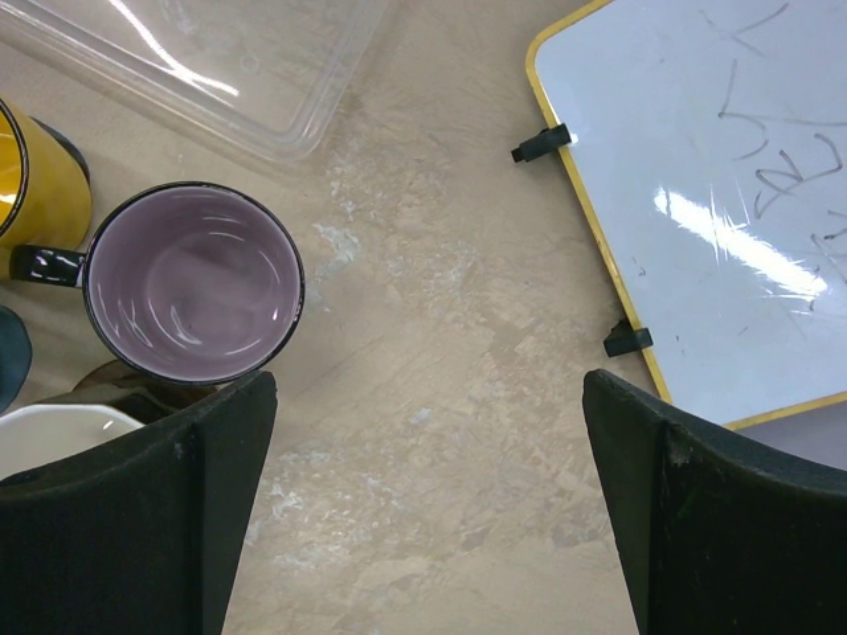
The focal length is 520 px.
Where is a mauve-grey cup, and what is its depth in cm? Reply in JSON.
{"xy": [192, 283], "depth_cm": 29.9}
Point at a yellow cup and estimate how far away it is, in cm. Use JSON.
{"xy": [45, 192], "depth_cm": 22.5}
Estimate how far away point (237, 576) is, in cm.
32.2
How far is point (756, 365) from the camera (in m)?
0.35
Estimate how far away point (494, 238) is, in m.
0.36
